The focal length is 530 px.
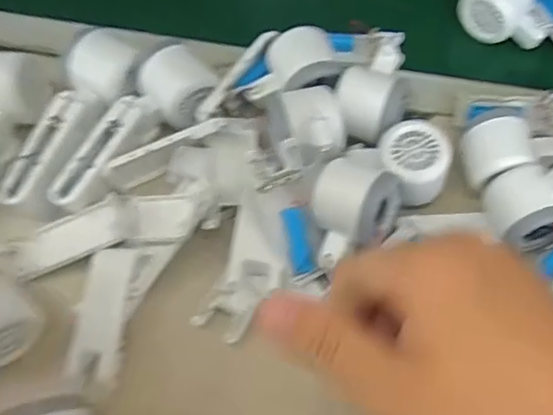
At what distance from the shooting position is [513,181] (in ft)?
1.266

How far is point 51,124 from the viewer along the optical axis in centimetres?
48.5

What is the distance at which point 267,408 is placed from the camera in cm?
39.0

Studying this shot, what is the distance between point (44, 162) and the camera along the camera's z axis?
477 mm

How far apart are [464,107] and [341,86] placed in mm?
118

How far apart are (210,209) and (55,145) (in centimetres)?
14.0

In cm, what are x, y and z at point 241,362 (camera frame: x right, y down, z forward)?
(-2.4, 11.7, 40.5)

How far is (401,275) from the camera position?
204 millimetres

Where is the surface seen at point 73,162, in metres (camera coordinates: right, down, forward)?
(-0.154, -0.034, 0.473)

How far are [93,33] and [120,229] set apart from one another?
16.3 cm

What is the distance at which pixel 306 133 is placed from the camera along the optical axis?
0.406 m

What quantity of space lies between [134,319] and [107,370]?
4.0 centimetres

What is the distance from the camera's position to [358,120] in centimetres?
43.8

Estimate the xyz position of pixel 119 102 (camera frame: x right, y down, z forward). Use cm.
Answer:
(-12.1, -8.4, 48.2)

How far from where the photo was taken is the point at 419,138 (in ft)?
1.364

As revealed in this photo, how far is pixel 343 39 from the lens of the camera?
1.692 ft

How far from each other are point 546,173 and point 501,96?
0.371 feet

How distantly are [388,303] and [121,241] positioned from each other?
30.4 cm
